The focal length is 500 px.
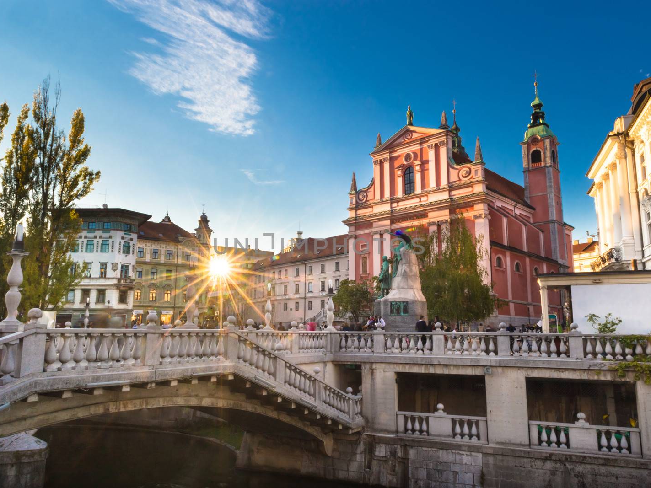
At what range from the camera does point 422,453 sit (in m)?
16.1

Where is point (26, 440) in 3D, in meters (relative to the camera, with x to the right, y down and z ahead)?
(-9.26, 6.08, 15.36)

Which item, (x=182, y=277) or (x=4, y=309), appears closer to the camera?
(x=4, y=309)

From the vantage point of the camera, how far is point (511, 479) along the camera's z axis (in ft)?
49.1

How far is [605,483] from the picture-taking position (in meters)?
14.1

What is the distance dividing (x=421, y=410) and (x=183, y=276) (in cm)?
5638

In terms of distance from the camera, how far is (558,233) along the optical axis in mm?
56046

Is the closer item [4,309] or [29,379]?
[29,379]

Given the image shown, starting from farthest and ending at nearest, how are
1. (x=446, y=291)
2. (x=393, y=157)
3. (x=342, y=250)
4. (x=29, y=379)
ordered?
(x=342, y=250) → (x=393, y=157) → (x=446, y=291) → (x=29, y=379)

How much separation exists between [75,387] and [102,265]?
182ft

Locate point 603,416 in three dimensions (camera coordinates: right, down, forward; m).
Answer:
(9.14, 5.67, 16.59)

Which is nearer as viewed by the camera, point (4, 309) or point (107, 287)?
point (4, 309)

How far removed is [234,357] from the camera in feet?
38.8

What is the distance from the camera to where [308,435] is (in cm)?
1696

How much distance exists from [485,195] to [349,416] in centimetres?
3086

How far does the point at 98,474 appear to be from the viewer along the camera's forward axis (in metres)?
19.3

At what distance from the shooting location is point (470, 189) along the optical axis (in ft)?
144

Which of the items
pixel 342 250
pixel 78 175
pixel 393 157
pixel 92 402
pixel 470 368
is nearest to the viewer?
pixel 92 402

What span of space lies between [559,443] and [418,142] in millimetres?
36029

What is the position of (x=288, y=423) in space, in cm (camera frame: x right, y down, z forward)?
(-111, 543, 1514)

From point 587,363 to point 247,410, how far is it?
1001cm

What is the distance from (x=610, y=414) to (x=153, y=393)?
14.6 meters

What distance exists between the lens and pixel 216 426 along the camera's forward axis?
1039 inches
